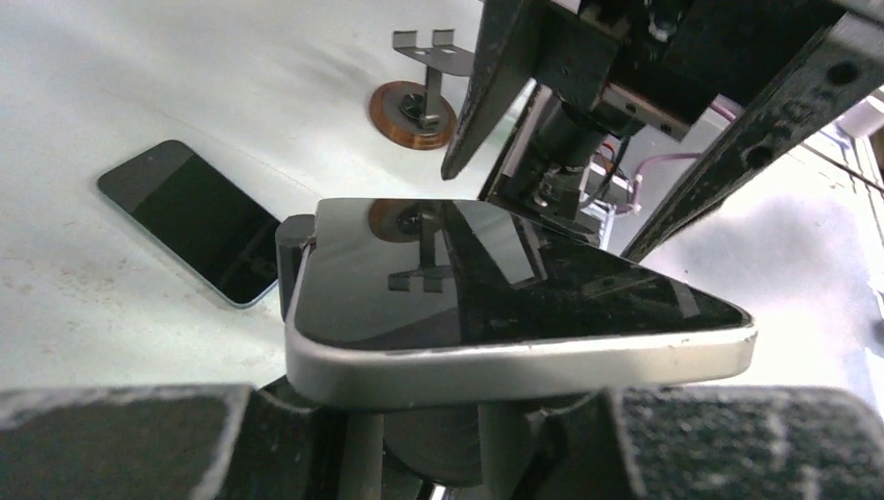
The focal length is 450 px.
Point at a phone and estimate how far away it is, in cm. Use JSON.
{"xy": [203, 219], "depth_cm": 33.2}
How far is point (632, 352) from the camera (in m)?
0.070
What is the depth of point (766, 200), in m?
0.603
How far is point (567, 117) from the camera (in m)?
0.437
